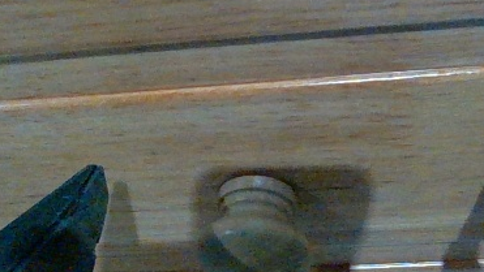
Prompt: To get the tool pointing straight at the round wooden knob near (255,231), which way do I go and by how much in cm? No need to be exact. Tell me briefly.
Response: Approximately 1 cm to the left and 1 cm down.

